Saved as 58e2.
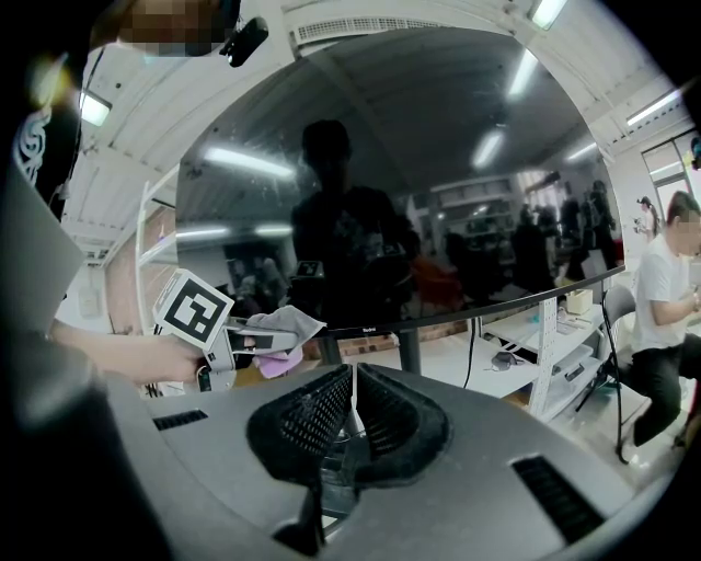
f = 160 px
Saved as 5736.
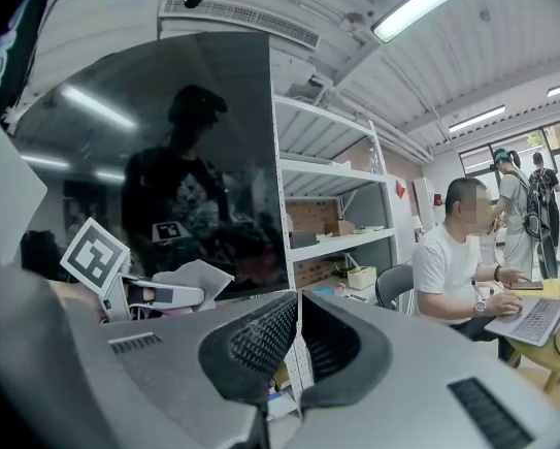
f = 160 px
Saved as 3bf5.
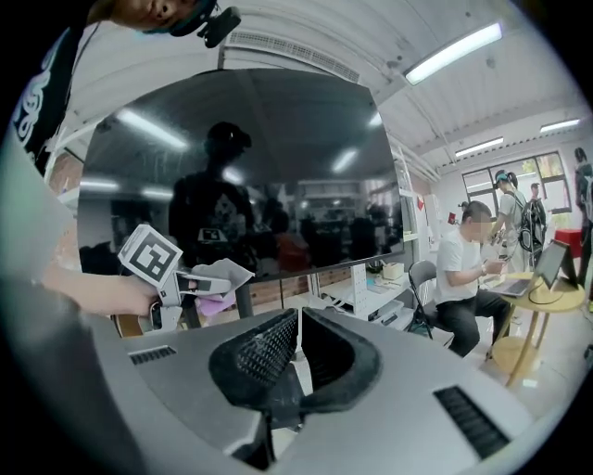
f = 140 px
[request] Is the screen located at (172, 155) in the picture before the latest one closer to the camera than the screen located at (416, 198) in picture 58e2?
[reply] no
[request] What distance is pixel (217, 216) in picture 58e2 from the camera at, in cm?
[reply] roughly 32.1 centimetres
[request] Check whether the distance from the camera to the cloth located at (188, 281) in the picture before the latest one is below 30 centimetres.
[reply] yes
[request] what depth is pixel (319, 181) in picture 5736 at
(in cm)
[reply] roughly 103.7 centimetres
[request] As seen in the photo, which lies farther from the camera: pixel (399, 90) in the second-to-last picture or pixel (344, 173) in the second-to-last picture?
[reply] pixel (399, 90) in the second-to-last picture
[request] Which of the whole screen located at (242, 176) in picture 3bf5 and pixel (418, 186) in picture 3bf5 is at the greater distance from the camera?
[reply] pixel (418, 186) in picture 3bf5
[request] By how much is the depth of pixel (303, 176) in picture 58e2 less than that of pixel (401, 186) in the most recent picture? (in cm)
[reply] 98.6 centimetres
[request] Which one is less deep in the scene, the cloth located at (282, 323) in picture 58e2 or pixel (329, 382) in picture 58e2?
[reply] pixel (329, 382) in picture 58e2
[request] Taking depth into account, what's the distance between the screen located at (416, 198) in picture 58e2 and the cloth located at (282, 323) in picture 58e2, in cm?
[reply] roughly 28.1 centimetres
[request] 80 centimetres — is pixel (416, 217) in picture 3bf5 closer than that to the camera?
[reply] no
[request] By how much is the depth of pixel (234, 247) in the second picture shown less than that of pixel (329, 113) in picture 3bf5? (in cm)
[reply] 6.6 centimetres
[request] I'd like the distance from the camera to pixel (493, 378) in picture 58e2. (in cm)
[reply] roughly 50.2 centimetres
